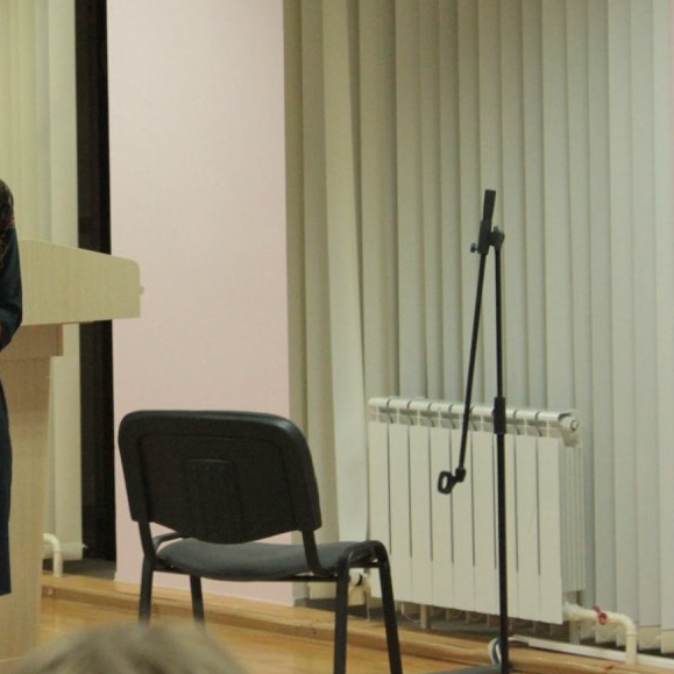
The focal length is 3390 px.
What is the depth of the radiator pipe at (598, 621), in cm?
939.6
